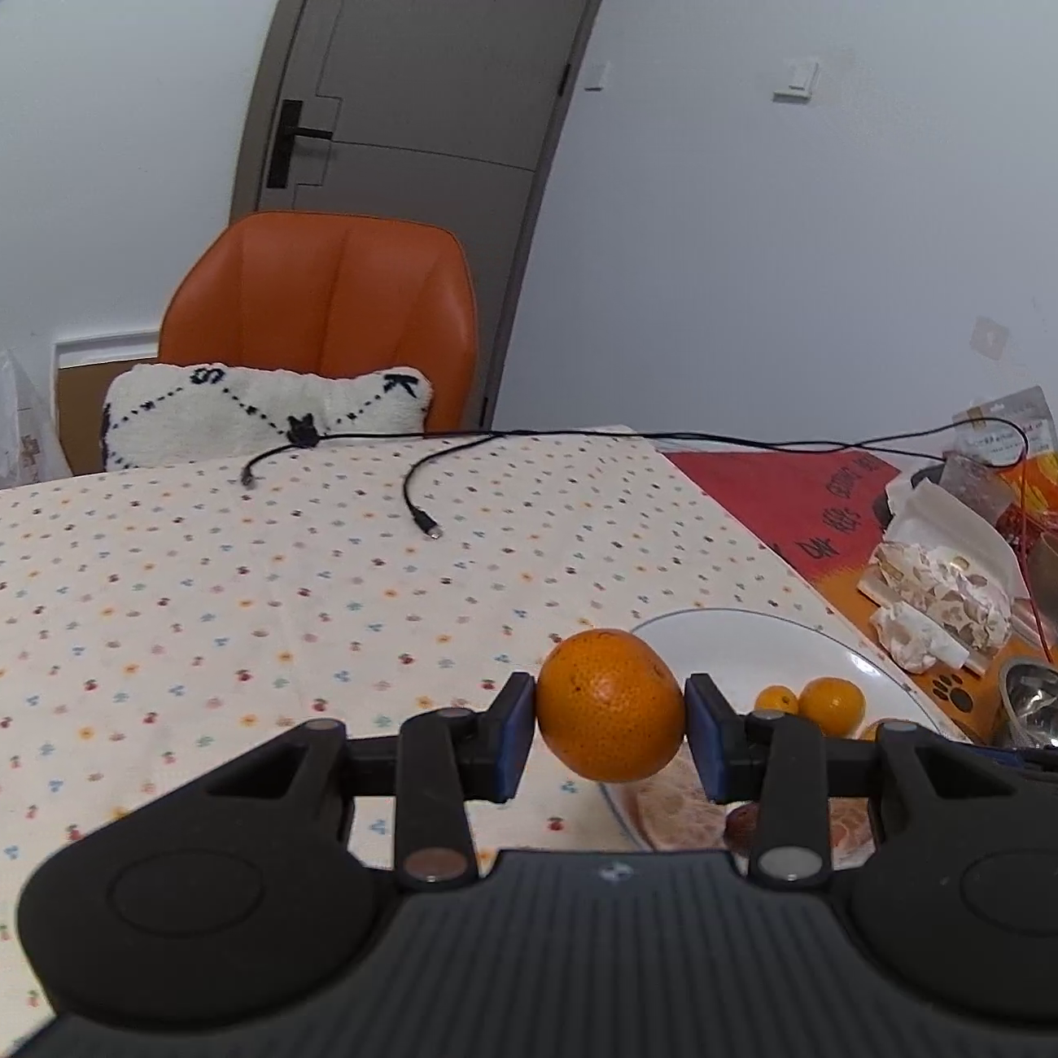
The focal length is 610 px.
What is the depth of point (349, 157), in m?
1.20
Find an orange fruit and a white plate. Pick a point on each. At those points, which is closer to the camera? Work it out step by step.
Orange fruit: at (608, 706), depth: about 13.7 cm
White plate: at (748, 652), depth: about 34.2 cm
Compare the depths: 13.7 < 34.2
Answer: orange fruit
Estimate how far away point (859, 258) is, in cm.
86.8
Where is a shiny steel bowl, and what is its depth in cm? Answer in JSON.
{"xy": [1047, 706], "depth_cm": 36.5}
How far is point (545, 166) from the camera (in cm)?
151.4
